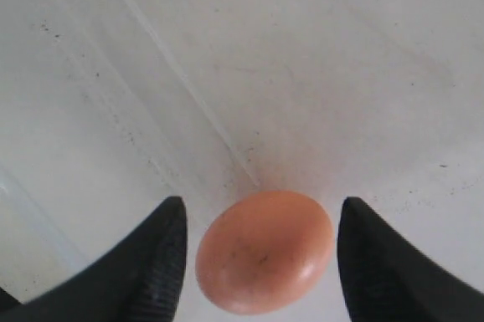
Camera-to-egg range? 14.0 cm.
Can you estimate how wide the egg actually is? 5.3 cm.
